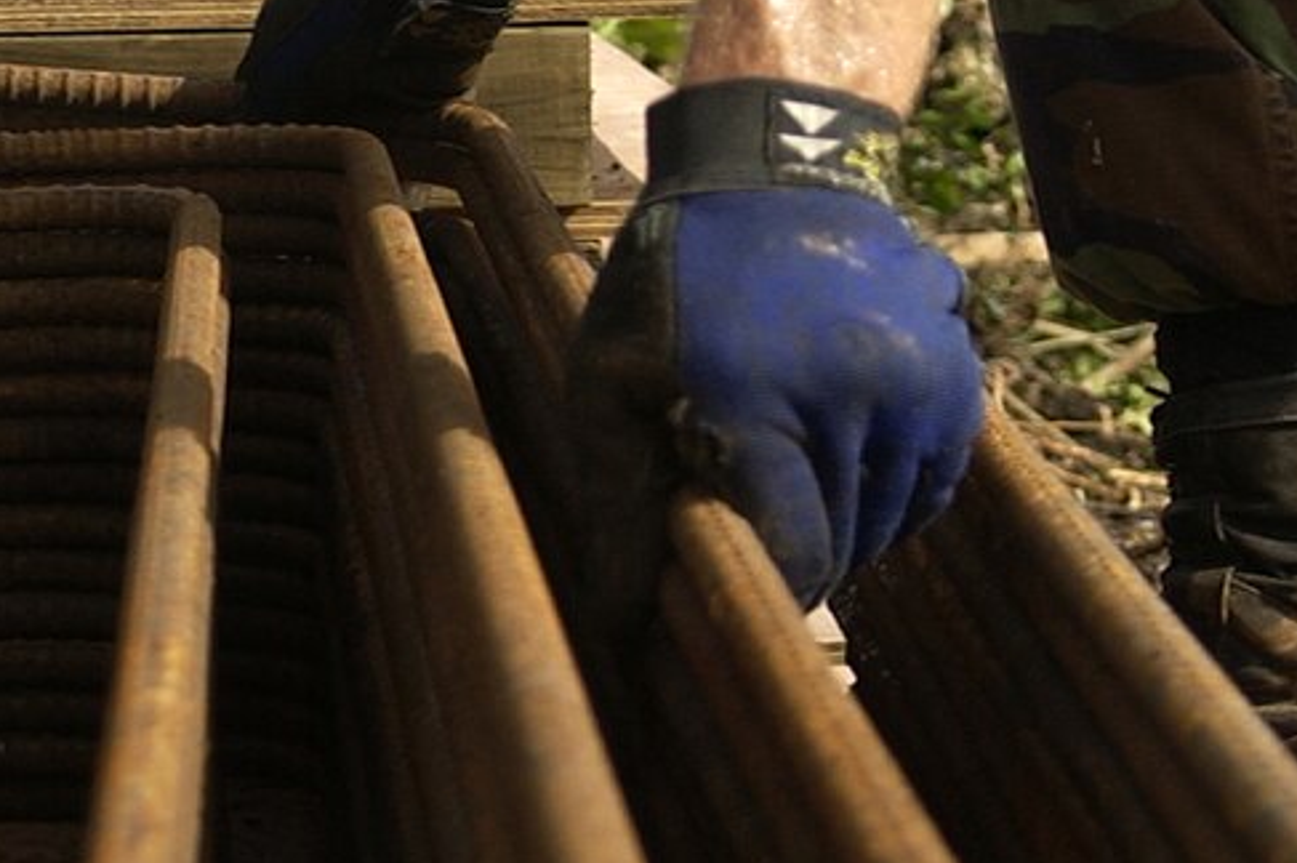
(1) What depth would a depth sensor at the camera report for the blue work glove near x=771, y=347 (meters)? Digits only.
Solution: 1.60
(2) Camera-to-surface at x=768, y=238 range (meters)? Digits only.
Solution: 1.61
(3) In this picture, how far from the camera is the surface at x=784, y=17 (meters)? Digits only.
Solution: 1.63
